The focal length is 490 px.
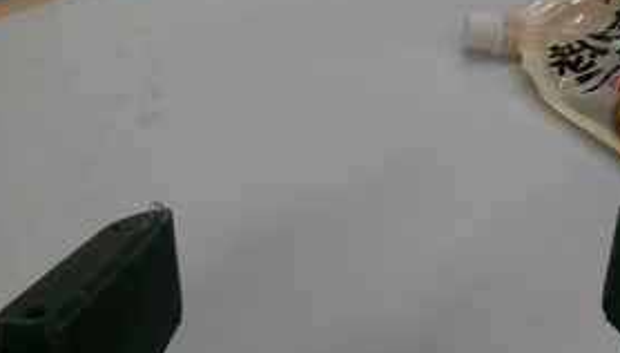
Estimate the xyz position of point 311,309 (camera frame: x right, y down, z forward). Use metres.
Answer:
(0.001, 0.047, 0.170)

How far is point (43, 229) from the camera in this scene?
22.0 cm

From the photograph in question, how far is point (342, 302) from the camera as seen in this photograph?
17.0 cm

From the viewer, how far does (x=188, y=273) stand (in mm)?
190

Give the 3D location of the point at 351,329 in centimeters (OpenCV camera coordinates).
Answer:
(1.4, 5.2, 16.2)

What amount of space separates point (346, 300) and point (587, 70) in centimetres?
15.3

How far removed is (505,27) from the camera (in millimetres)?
230

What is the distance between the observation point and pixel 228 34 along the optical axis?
301 mm

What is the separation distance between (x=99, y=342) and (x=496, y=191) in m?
0.159

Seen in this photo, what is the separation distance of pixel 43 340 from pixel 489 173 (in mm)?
173

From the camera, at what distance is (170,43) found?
0.305 meters

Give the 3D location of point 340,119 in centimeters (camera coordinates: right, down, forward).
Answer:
(1.5, -2.7, 23.3)

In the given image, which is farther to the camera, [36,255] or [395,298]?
[36,255]

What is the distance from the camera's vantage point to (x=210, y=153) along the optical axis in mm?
234

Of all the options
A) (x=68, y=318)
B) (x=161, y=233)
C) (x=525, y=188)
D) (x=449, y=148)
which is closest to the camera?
(x=68, y=318)

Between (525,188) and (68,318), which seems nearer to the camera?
(68,318)

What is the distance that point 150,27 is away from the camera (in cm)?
32.2

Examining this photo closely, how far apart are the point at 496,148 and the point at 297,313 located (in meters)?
0.109

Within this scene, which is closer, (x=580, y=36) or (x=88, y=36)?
(x=580, y=36)

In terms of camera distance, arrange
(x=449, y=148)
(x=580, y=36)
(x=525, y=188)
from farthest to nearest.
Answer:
(x=580, y=36)
(x=449, y=148)
(x=525, y=188)

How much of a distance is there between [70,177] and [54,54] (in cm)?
12.0

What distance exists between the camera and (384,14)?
0.286m

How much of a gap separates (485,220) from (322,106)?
0.327 ft
